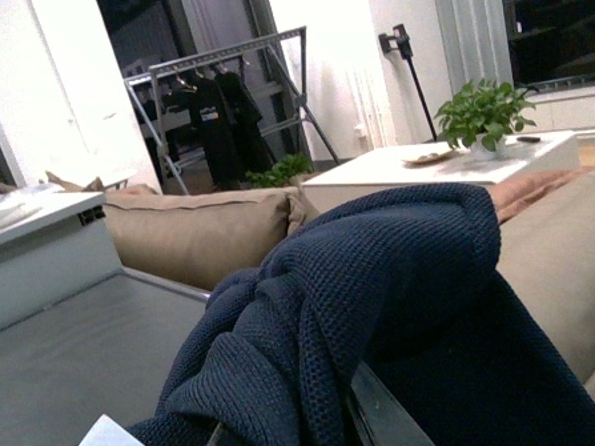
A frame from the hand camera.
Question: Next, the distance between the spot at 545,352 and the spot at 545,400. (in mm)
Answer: Approximately 10mm.

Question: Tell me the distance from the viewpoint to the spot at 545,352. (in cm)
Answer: That's 11.1cm.

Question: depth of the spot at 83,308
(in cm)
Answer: 68.4cm from the camera.

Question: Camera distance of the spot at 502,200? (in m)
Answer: 1.242m from the camera.

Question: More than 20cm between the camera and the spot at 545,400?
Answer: no

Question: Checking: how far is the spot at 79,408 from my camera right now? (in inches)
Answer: Somewhere near 17.1in.

